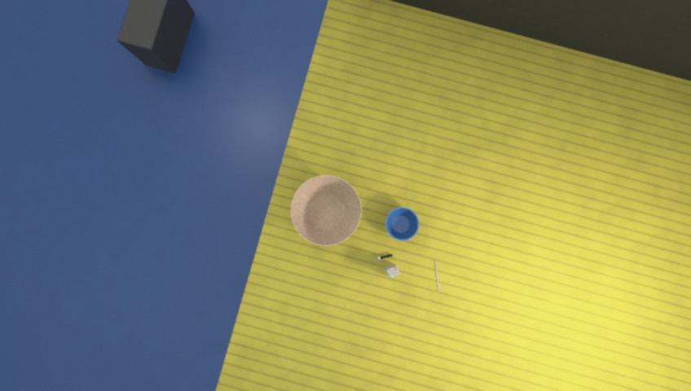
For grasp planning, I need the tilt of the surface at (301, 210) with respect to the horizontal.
~63°

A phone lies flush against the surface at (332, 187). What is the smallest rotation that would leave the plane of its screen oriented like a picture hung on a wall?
~28°

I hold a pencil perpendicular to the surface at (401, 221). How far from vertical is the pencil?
~0°

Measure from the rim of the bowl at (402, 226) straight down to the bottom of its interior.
~4 cm

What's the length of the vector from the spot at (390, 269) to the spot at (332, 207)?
~22 cm

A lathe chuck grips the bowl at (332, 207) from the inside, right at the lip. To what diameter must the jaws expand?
~17 cm

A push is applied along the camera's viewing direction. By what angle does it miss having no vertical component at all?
~85°

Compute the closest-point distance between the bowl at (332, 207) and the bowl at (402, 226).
~7 cm

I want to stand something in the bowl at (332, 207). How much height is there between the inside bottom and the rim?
~8 cm

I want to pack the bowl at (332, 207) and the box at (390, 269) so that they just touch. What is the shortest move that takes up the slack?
~12 cm

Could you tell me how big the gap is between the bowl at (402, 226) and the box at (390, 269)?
~6 cm

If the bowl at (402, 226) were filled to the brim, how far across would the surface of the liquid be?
~8 cm

